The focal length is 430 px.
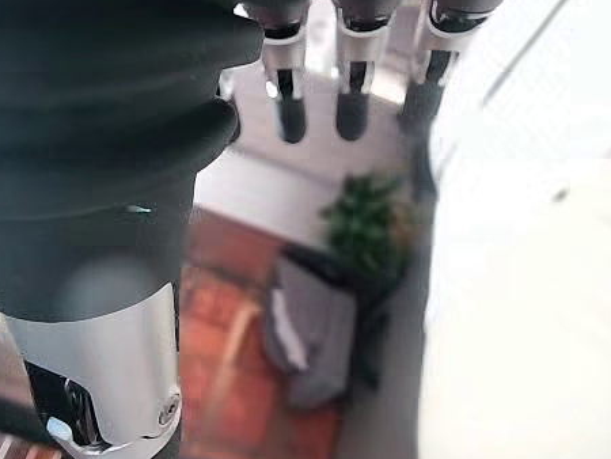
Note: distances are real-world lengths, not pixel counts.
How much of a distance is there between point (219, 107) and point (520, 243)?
0.661 m

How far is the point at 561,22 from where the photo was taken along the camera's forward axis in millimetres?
731

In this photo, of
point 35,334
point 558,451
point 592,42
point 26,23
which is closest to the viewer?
point 26,23

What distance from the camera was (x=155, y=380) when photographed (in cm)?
7.8

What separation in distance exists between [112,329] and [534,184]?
704mm

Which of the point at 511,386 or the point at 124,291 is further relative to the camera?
the point at 511,386

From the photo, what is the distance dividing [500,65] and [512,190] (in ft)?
1.033

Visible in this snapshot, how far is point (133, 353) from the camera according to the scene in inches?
2.85

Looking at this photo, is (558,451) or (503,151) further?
(503,151)

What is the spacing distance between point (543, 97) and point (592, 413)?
0.482 m

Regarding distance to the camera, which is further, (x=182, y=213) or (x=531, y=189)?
(x=531, y=189)

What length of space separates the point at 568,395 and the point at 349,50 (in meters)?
0.506

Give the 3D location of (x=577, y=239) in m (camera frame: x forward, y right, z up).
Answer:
(0.537, 0.327, -0.013)

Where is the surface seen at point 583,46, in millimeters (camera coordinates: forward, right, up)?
(659, 403, 265)

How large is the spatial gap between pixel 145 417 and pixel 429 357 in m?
0.792

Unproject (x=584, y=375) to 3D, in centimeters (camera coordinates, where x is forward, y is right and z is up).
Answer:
(47.6, 30.0, -15.8)

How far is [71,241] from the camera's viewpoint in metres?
0.059

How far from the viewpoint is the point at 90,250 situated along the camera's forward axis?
0.060m

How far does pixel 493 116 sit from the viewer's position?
0.845m

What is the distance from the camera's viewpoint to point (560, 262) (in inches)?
21.82

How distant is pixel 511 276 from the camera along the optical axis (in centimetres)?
63.7

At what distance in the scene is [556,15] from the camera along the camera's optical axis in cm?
75.1

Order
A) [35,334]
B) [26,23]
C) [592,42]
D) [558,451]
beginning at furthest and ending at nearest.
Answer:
[592,42] → [558,451] → [35,334] → [26,23]
